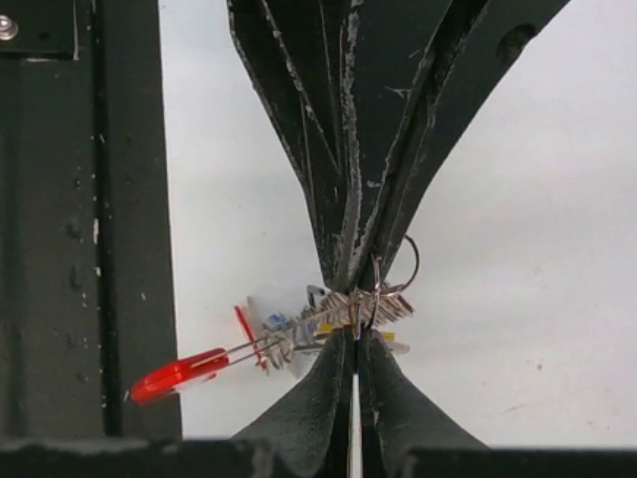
How far is point (276, 79) from me, looking through this camera?
(A) 15.7cm (B) 8.0cm
(A)
i need the depth for point (388, 178)
(A) 22.1cm (B) 13.9cm
(B)
Is point (486, 213) further away from the camera than point (85, 326)?
(A) No (B) Yes
(B)
Estimate the depth separation of point (196, 418) relative to point (425, 134).
(A) 21.9cm (B) 7.2cm (C) 4.2cm (D) 12.6cm
(A)
Let me know the depth of point (535, 339).
(A) 40.1cm (B) 63.2cm
(A)
If you measured straight from point (535, 339) to point (276, 79) with a ruler, what would you get?
(A) 110.7cm (B) 73.0cm (C) 48.2cm (D) 31.8cm
(D)
